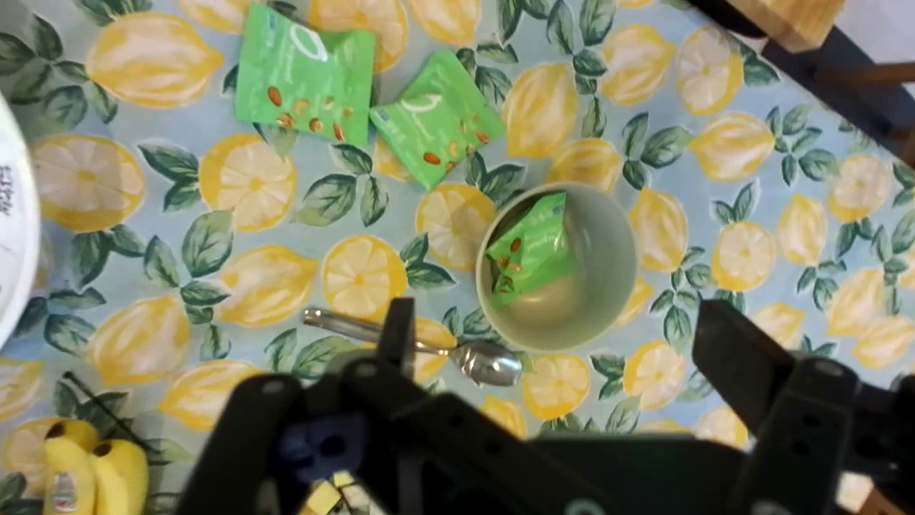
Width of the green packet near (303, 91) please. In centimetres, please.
9.8 centimetres
